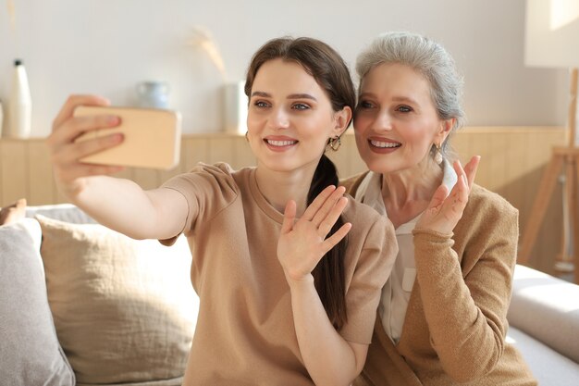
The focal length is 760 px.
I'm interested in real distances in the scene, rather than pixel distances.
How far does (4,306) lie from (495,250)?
45.7 inches

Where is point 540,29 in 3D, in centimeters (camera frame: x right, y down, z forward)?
(110, -72, 333)

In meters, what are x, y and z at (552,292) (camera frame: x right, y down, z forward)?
(0.80, 0.30, 2.30)

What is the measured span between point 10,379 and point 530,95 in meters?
3.06

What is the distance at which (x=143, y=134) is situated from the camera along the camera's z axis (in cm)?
88

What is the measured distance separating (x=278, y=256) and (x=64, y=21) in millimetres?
2192

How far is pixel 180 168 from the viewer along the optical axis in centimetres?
320

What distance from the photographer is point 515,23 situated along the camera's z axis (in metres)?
3.89

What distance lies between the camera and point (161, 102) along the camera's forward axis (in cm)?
320

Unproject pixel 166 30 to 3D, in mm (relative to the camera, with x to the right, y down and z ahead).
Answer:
(-530, -705, 3287)

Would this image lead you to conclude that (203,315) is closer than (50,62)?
Yes

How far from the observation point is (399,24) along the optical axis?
3672 mm

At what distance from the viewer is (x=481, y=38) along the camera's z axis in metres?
3.82

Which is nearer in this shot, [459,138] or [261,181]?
[261,181]

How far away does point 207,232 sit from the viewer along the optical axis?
1.39 m

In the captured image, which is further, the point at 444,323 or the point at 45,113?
the point at 45,113

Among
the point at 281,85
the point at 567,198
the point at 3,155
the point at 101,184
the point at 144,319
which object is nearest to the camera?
the point at 101,184

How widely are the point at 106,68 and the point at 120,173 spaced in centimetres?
46

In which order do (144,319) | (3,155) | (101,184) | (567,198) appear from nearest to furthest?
(101,184), (144,319), (3,155), (567,198)

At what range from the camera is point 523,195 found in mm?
3863

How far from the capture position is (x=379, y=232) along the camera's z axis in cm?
145

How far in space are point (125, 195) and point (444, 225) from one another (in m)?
0.64

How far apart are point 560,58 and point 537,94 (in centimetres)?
79
